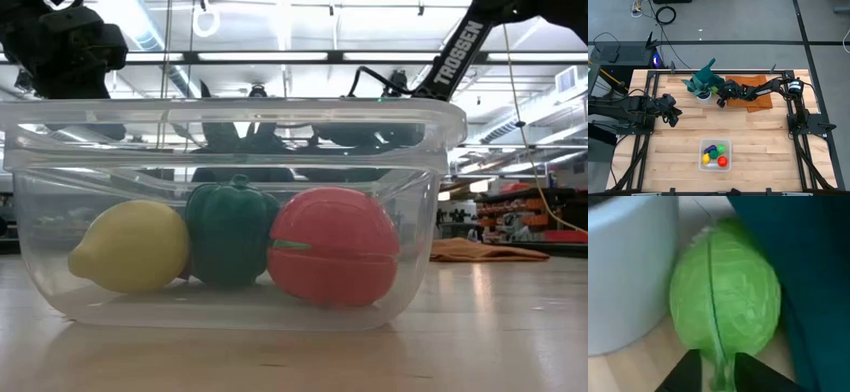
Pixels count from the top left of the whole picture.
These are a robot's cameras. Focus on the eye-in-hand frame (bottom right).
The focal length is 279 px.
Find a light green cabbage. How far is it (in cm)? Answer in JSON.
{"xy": [726, 300], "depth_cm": 10.8}
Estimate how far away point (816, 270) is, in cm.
10.7
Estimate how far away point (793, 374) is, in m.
0.13
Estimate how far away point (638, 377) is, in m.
0.14
